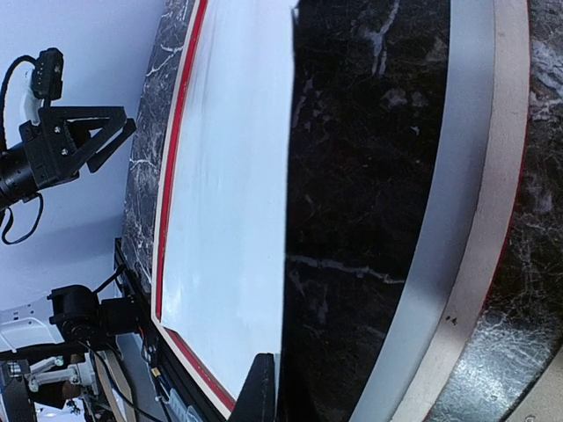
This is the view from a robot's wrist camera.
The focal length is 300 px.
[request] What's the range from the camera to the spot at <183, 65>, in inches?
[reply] 12.2in
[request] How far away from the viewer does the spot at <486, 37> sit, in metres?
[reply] 0.100m
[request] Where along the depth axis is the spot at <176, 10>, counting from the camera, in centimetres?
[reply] 39.9cm
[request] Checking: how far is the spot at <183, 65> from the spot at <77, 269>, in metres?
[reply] 0.510m
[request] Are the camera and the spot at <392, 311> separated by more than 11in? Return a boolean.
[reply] False
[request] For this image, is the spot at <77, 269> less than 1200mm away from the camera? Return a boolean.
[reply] True
